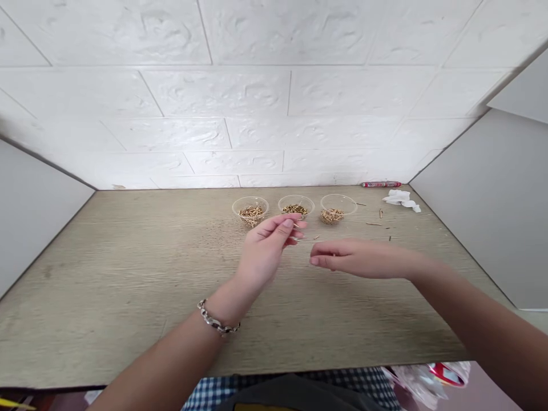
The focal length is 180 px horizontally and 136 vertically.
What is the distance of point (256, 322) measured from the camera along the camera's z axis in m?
0.246

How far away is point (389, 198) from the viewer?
0.425m

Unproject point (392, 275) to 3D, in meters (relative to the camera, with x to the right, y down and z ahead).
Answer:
(0.120, 0.093, 0.184)

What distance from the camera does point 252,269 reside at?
20.1 cm

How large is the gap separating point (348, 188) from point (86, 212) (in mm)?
617

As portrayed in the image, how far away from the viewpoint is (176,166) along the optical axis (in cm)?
39.1

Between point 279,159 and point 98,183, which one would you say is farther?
point 98,183

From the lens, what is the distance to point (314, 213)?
39.7cm

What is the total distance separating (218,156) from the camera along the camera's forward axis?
0.371 meters

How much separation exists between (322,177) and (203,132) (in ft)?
0.952

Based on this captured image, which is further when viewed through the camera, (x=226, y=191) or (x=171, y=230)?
(x=226, y=191)

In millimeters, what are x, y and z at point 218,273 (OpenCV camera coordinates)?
(-91, 146, 294)

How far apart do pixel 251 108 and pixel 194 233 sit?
30.5 cm

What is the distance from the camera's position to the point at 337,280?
0.289 meters

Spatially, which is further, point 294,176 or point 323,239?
point 294,176

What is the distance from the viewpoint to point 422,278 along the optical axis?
0.177 m

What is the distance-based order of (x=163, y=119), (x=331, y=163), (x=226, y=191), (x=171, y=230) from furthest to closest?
(x=226, y=191), (x=331, y=163), (x=171, y=230), (x=163, y=119)

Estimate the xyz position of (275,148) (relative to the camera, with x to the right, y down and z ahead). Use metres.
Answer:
(0.003, -0.149, 0.361)

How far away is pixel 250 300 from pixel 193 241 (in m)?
0.193

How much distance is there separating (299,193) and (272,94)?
0.261m

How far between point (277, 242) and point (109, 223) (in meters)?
0.378

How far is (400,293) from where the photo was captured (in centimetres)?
27.9

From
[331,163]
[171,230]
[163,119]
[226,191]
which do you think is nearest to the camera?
[163,119]
